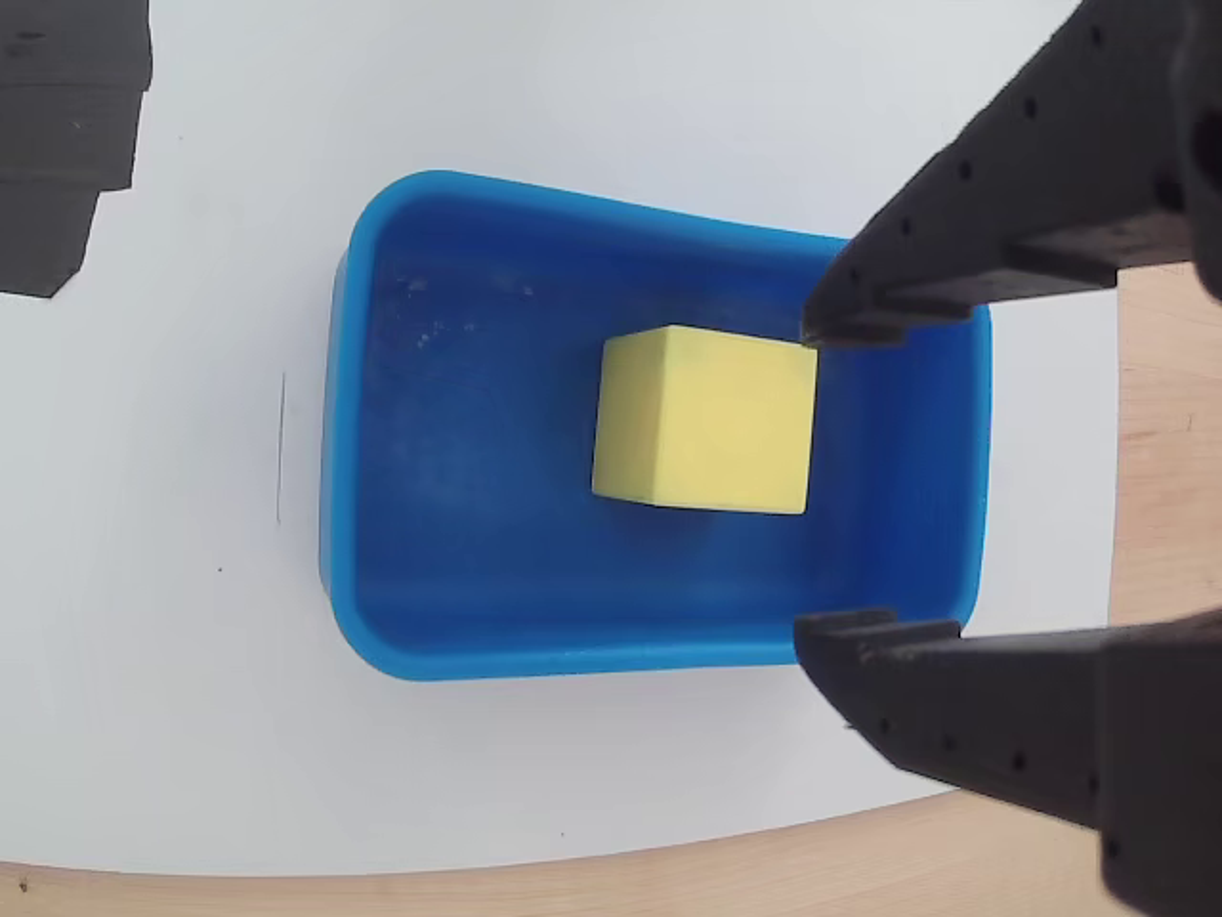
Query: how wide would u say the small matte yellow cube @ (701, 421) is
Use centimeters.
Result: Roughly 3.3 centimeters.
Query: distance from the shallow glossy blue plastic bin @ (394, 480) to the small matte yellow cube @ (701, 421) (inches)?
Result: Around 2.4 inches.
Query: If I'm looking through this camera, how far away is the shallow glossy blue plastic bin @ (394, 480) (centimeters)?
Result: Depth: 24.4 centimeters.
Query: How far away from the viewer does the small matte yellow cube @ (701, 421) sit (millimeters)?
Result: Its depth is about 232 millimeters.
